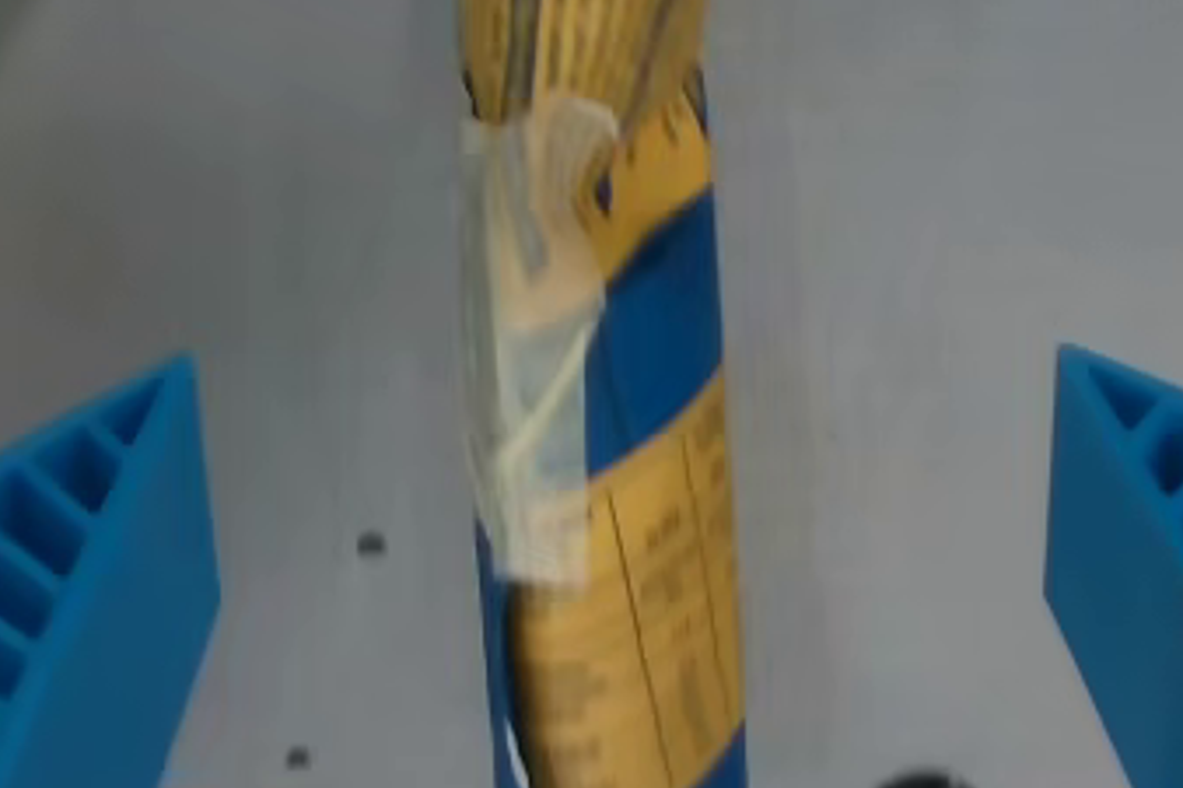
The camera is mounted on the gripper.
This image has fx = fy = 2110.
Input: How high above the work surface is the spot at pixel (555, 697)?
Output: about 1.5 in
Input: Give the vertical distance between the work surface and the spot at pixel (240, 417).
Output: about 0.0 in
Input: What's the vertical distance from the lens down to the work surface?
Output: about 9.9 in
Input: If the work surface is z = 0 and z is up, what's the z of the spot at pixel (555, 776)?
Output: about 1.4 in
